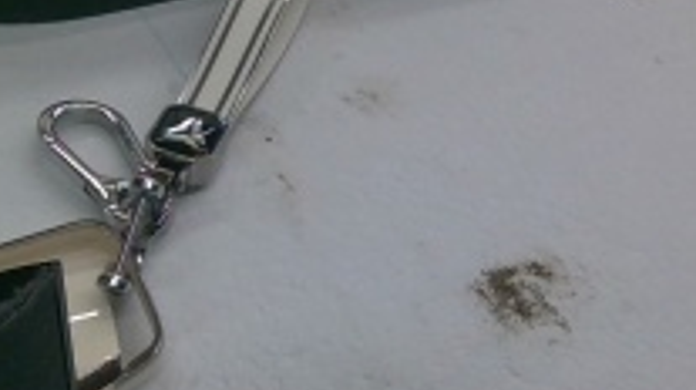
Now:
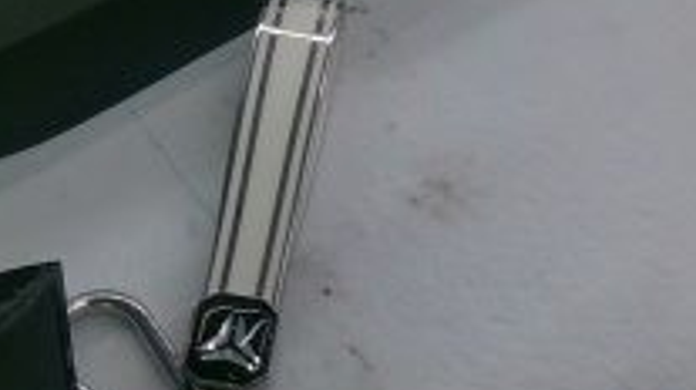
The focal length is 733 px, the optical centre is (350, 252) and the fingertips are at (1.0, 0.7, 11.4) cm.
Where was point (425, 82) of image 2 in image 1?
[371, 36]
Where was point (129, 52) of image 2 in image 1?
out of view
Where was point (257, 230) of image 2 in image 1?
[222, 76]
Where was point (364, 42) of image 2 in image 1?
[329, 6]
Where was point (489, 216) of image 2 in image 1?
[403, 118]
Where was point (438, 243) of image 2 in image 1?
[361, 126]
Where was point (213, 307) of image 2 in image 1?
[178, 111]
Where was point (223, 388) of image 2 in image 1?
[175, 159]
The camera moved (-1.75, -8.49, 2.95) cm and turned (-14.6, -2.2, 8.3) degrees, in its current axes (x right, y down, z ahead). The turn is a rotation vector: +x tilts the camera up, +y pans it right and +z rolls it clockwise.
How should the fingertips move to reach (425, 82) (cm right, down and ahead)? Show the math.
Match in image 1: (371, 36)
Lens distortion: small
Without the rotation = (371, 36) rotated by (14.6, 2.2, -8.3) degrees = (354, -192)
Parallax in y = -192 − 82 = -274 px
Pixels from centre = -192 − 252 = -444 px
Depth = (focal length × move down − pixels from centre × move ahead) / parallax = (733 × (-8.49) − (-444) × 2.95) / (-274) = (-6223.17 − (-1309.8)) / (-274) = -4913.37 / (-274) = 17.9 cm
Right of the camera = (x − centre x) × depth / focal length = (425 − 350) × 17.9 / 733 = 1.8 cm
Down from the camera = (y − centre y) × depth / focal length = (82 − 252) × 17.9 / 733 = -4.2 cm
Offset = (right, down, depth) − fingertips = (1.8, -4.2, 17.9) − (1.0, 0.7, 11.4) = (0.8, -4.9, 6.5) cm
Between the fingers? no
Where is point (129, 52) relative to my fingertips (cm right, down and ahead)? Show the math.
Match in image 1: out of view, so can't triangulate
Depth by eye ≈ 16.2 cm
Right of the camera = (x − centre x) × depth / focal length = (129 − 350) × 16.2 / 733 = -4.9 cm
Down from the camera = (y − centre y) × depth / focal length = (52 − 252) × 16.2 / 733 = -4.4 cm
Offset = (right, down, depth) − fingertips = (-4.9, -4.4, 16.2) − (1.0, 0.7, 11.4) = (-5.9, -5.1, 4.8) cm
Between the fingers? no
